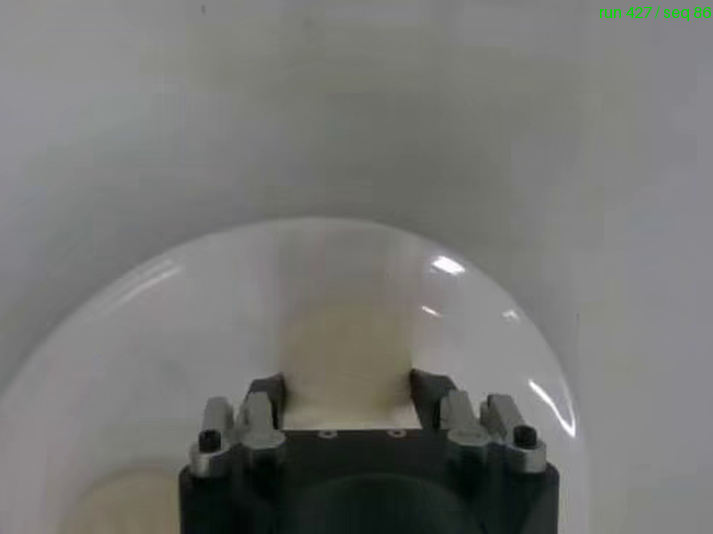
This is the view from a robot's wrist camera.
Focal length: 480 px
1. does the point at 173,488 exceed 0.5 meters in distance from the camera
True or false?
false
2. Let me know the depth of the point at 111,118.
0.216 meters
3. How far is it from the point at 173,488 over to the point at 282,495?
0.119 meters
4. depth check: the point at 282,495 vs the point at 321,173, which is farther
the point at 321,173
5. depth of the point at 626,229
0.304 meters
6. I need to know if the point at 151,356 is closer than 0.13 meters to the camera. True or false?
false
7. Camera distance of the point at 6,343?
0.205 meters
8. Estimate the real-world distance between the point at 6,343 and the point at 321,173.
0.167 meters
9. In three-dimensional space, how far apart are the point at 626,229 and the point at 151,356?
0.283 meters
